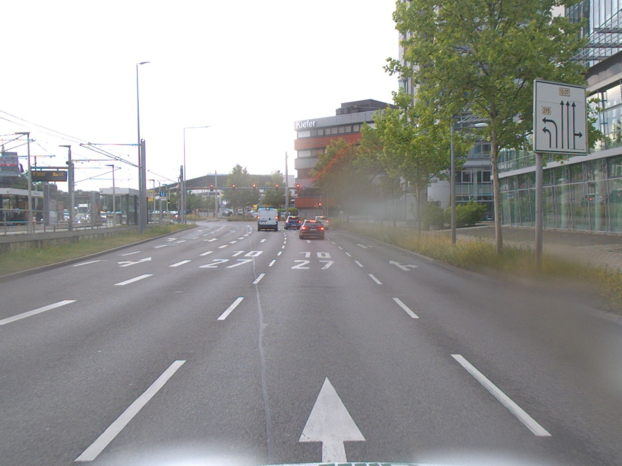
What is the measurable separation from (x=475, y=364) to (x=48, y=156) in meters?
47.2

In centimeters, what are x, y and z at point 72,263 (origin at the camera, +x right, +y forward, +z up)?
(-830, 2228, -101)

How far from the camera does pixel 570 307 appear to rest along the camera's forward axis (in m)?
11.9

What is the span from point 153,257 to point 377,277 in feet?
38.6

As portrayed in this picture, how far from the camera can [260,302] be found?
12488mm

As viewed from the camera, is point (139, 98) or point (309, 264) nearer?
point (309, 264)

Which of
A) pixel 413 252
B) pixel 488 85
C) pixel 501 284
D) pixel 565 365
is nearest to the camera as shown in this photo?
pixel 565 365

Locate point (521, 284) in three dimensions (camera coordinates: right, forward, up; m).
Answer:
(5.15, 15.23, -1.19)

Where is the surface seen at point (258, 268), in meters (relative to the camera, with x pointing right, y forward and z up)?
(-1.75, 21.25, -1.14)

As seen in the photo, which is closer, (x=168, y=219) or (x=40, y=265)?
(x=40, y=265)

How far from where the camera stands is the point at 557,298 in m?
12.6

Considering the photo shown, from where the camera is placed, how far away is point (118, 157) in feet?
168

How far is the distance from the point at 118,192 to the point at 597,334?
42.9 m

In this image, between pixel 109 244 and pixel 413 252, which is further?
pixel 109 244

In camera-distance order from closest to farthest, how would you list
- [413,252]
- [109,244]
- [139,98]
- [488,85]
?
[488,85] < [413,252] < [109,244] < [139,98]

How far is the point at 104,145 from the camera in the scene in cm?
5033

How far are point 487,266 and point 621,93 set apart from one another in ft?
59.1

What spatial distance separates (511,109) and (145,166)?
38.0 m

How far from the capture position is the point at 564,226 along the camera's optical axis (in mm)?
41725

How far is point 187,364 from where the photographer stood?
700 centimetres

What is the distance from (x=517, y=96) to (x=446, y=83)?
3093mm

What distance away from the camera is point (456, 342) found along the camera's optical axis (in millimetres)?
8378

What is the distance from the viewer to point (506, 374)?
6537mm
